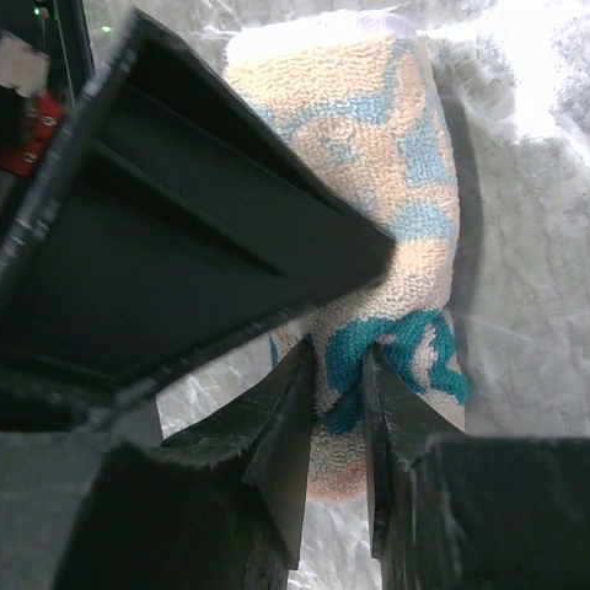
Is the gap between the fingertips and the towel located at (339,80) smaller than 19 cm? Yes or no? yes
